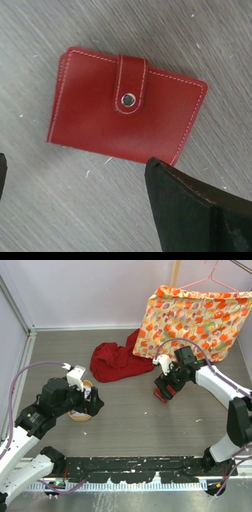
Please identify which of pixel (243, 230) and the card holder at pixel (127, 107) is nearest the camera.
pixel (243, 230)
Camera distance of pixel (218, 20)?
8 in
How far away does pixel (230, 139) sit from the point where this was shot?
9 in
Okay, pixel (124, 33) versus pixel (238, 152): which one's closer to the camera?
pixel (124, 33)
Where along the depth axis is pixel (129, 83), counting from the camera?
7 in
